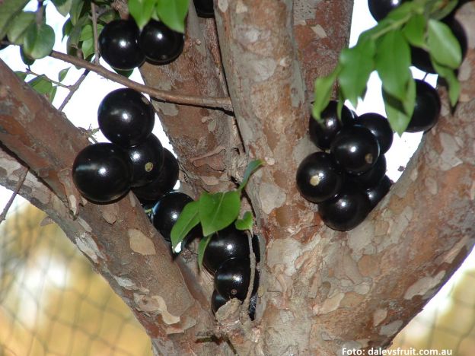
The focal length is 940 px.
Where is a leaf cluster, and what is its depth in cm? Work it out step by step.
Position in the image: (213, 214)
Edge pixels: (172, 246), (262, 164)
Apparent size = √((262 − 172)² + (246 − 164)²) = 122 px
True size ≈ 5.1 cm
Distance from the camera = focal length × true size ÷ apparent size = 940 × 5.1 ÷ 122 = 39.3 cm
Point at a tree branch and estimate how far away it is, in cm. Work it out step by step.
Position in the image: (147, 89)
Edge pixels: (51, 55), (231, 110)
Apparent size = √((231 − 51)² + (110 − 55)²) = 188 px
True size ≈ 8.8 cm
Distance from the camera = focal length × true size ÷ apparent size = 940 × 8.8 ÷ 188 = 44.0 cm
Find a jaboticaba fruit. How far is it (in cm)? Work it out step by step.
Position in the image: (102, 173)
Edge pixels: (100, 143), (104, 202)
Apparent size = √((104 − 100)² + (202 − 143)²) = 59 px
True size ≈ 2.6 cm
Distance from the camera = focal length × true size ÷ apparent size = 940 × 2.6 ÷ 59 = 41.4 cm
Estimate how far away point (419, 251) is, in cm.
39.1
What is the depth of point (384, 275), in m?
0.399
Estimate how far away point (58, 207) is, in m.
0.436
